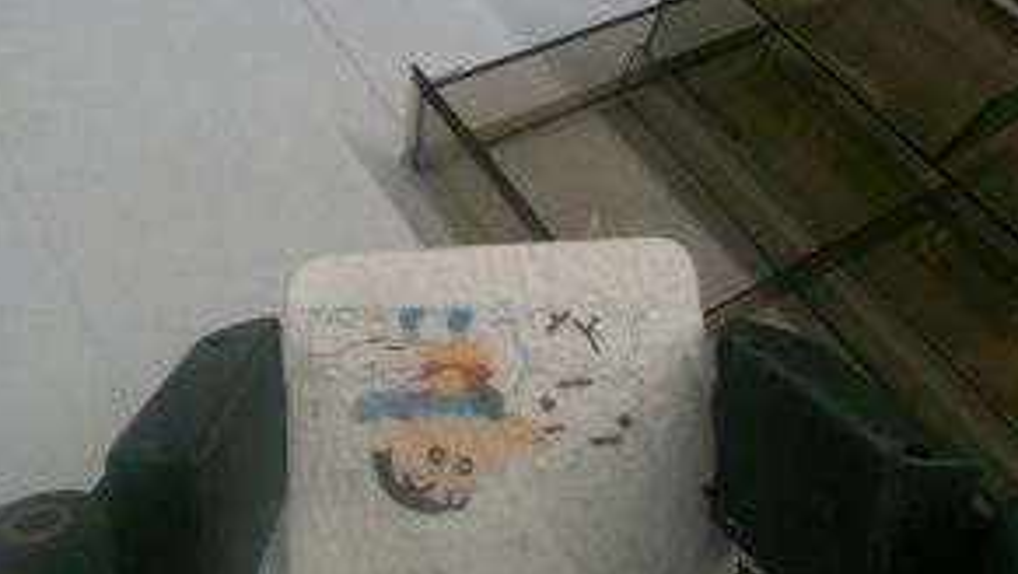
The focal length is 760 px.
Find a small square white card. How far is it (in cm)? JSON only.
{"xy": [512, 554], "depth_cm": 8.5}
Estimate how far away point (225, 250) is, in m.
0.175
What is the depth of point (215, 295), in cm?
16.9
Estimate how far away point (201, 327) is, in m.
0.164
